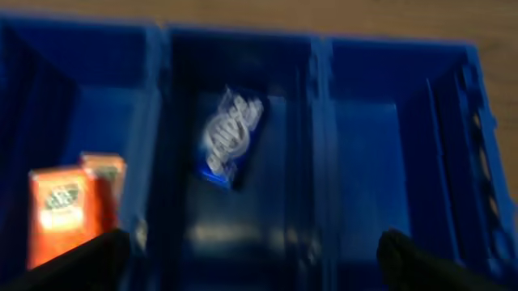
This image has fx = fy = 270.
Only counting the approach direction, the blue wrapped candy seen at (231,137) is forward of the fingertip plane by 10.9 cm.
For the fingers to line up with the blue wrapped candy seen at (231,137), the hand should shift 2.3 cm left.
